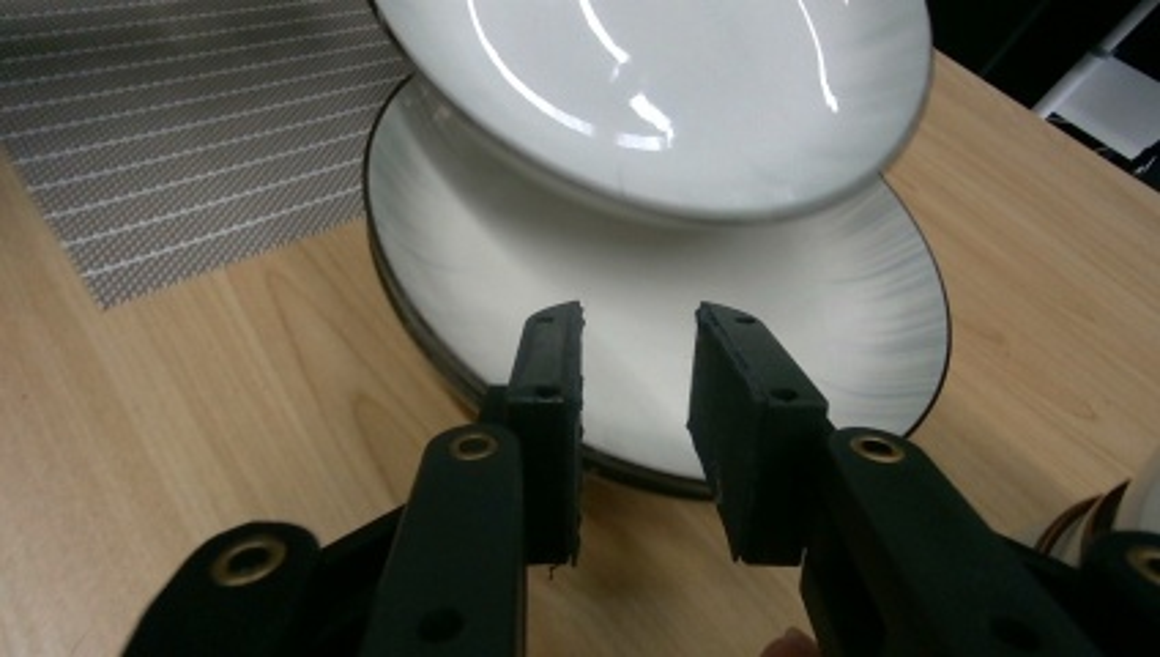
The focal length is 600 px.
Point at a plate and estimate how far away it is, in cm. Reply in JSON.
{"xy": [496, 247], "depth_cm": 18.8}
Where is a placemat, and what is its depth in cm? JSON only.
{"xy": [190, 105], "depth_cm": 20.7}
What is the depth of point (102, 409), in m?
0.14
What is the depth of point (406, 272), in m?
0.14
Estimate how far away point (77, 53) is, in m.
0.21
